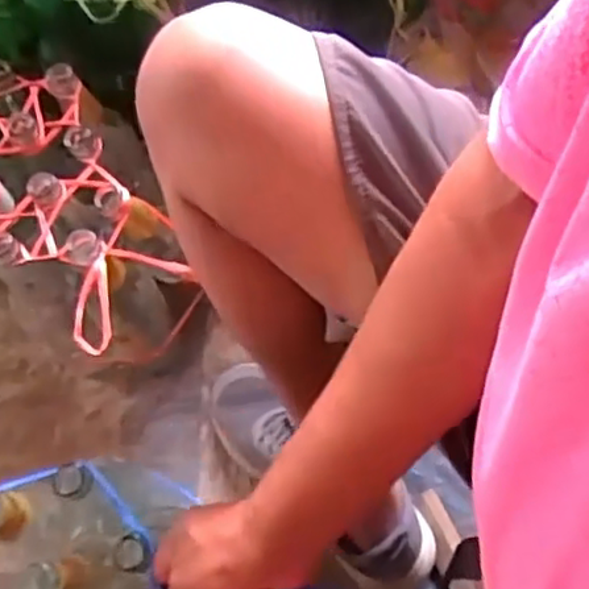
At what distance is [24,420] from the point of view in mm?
881

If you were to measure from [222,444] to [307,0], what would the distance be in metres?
0.492

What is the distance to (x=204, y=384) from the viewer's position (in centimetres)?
88.6

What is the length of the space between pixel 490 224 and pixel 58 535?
0.487 m

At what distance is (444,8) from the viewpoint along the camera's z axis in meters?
1.046

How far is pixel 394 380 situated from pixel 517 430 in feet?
0.395

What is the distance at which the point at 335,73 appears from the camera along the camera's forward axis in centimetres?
48.0

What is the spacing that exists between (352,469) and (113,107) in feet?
1.750

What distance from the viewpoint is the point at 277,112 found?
0.468 meters

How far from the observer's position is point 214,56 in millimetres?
478

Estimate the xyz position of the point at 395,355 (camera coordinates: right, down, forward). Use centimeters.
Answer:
(5.5, 3.1, 43.0)

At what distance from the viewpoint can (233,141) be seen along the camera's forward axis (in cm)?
48.2

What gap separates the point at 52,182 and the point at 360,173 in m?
0.342

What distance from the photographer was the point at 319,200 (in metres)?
0.486

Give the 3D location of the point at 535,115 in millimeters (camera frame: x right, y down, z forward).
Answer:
(103, -78, 336)

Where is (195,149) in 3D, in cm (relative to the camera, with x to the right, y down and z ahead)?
(-6.2, -9.3, 49.8)

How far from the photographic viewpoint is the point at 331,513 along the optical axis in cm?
49.9
